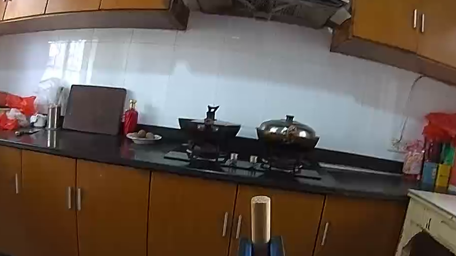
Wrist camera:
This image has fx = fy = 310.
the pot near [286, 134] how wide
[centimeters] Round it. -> 17 cm
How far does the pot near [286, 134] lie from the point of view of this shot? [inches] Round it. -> 54 in
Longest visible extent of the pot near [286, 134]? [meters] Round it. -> 0.28 m
